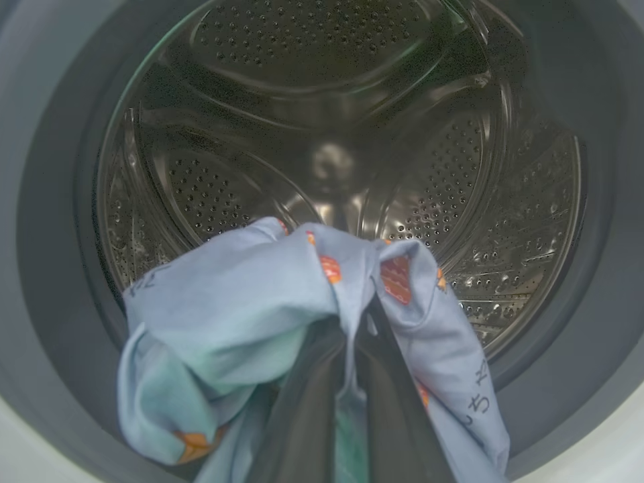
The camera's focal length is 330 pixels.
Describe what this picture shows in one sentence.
A dark gripper holds a light blue patterned cloth at the opening of a washing machine or dryer with an empty-looking metal drum.

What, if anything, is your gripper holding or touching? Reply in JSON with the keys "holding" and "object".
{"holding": true, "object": "light blue cloth with orange patterns and dark writing"}

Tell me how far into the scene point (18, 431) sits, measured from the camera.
About 0.141 metres

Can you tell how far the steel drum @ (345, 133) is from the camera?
About 0.403 metres

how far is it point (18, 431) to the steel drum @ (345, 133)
About 0.367 metres

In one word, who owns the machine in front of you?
Unknown

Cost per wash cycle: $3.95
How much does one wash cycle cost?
$3.95 per cycle

